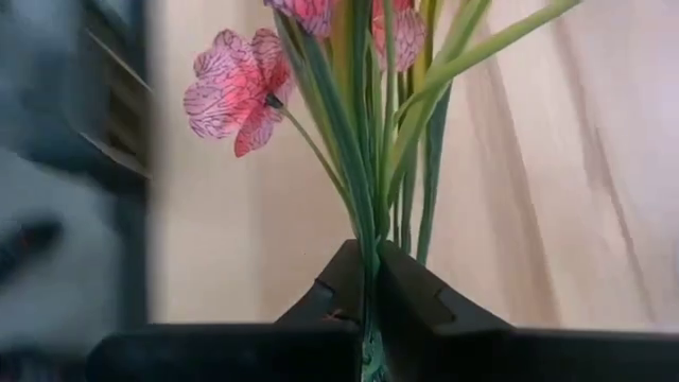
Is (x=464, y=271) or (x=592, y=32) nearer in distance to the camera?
(x=464, y=271)

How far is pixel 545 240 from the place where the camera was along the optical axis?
162 millimetres

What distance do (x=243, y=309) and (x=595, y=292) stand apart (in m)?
0.16

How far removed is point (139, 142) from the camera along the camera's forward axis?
0.505 feet

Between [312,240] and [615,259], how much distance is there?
145 millimetres

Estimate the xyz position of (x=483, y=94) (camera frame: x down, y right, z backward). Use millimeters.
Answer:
(-50, 73, -174)

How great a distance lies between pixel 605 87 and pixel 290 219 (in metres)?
0.18

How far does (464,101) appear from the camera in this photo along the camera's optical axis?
172mm

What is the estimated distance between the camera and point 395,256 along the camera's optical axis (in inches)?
3.56

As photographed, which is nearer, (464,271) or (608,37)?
(464,271)

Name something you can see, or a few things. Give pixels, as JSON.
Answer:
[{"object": "pink veined bloom", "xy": [239, 90]}]

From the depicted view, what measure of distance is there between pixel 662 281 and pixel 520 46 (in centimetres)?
13.5

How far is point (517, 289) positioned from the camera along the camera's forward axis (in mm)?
156

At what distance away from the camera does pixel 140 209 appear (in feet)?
0.49

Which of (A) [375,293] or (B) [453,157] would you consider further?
(B) [453,157]

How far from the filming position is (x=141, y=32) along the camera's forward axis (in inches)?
6.47

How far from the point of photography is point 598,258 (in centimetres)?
16.2

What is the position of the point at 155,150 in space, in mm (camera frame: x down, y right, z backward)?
(-20, -84, -154)
